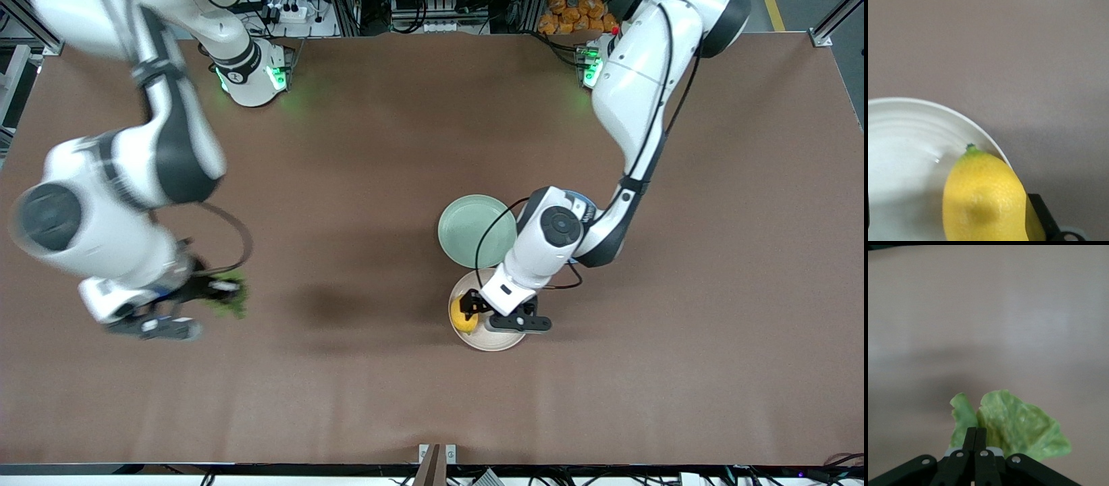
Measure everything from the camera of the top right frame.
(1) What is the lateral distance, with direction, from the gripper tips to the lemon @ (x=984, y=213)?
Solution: right by 0.023 m
